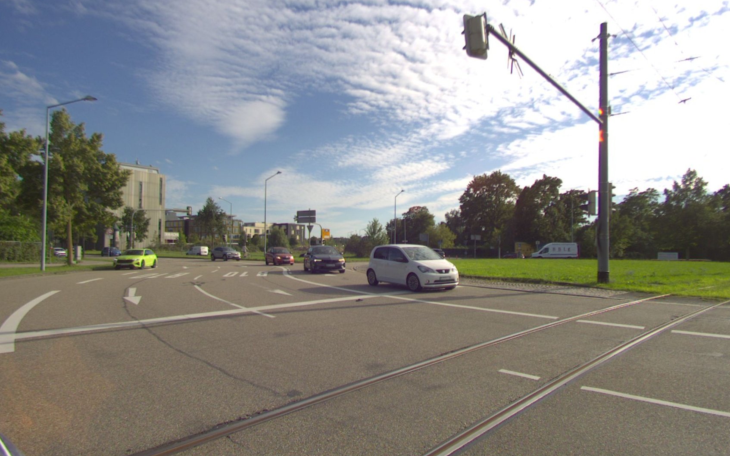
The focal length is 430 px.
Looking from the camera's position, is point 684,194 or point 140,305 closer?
point 140,305

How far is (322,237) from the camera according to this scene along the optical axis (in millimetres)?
65748

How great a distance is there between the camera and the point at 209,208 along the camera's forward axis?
7573cm

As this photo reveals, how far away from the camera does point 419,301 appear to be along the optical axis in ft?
36.6

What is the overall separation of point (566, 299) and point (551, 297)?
0.47 metres

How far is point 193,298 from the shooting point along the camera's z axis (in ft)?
38.6

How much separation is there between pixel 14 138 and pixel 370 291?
18587 mm

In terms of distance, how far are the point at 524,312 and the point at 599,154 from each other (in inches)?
317

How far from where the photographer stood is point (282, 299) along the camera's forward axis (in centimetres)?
1170

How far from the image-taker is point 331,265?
22.7 metres

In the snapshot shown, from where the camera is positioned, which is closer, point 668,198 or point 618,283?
point 618,283

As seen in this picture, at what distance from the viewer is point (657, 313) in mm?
9163

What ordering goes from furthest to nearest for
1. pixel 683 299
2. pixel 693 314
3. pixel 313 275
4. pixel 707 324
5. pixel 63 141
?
1. pixel 63 141
2. pixel 313 275
3. pixel 683 299
4. pixel 693 314
5. pixel 707 324

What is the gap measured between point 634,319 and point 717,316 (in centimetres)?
183

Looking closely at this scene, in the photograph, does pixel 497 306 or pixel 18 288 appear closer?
pixel 497 306

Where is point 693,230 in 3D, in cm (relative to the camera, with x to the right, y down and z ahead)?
(4455, 39, 6069)

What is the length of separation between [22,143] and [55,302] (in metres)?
13.1

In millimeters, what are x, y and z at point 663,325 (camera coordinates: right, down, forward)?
(5378, 1721, 7990)

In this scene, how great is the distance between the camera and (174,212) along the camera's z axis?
45676 millimetres

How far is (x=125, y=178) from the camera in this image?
3143 cm

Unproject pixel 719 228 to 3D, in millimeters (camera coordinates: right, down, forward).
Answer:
(47070, 131, 59461)

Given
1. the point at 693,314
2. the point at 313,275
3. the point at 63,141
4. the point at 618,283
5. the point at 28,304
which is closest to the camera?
the point at 693,314

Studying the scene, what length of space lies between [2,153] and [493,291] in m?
22.8
